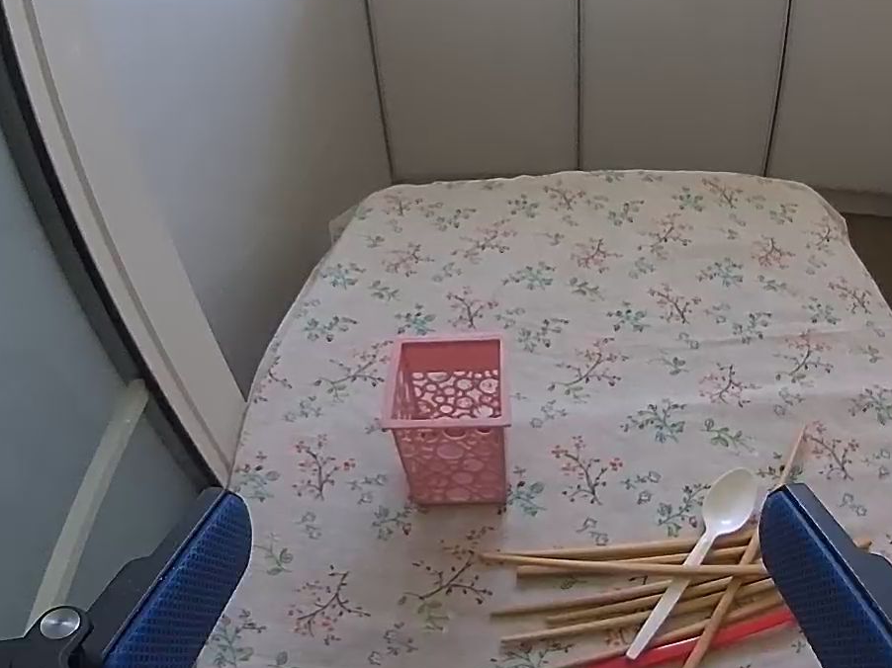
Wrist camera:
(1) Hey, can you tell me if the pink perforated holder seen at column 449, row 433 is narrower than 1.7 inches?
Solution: No
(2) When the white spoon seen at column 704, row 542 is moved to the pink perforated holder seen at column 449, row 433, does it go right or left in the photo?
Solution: Left
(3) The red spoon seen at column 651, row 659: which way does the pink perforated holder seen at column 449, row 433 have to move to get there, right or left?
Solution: Right
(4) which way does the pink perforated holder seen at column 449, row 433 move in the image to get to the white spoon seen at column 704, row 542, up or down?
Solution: Down
